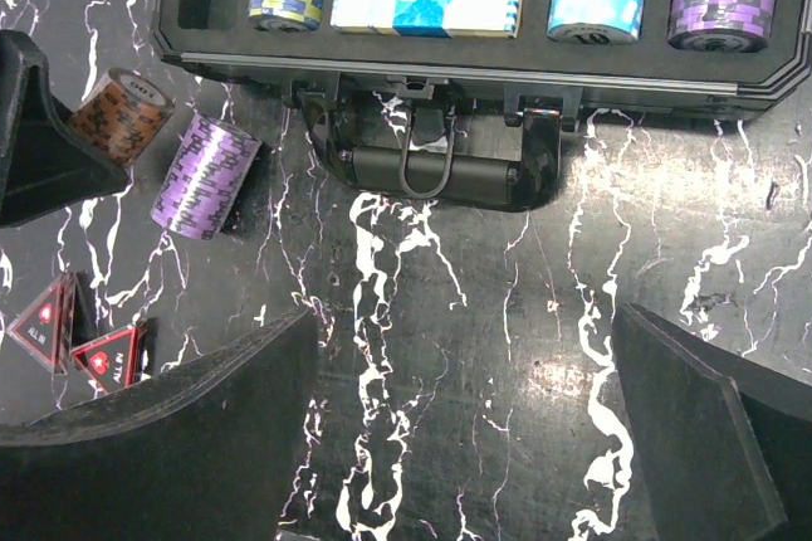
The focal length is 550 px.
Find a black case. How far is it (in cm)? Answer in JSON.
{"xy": [548, 78], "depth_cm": 24.2}
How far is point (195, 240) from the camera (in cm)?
35.8
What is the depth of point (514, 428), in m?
0.300
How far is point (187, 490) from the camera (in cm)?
7.9
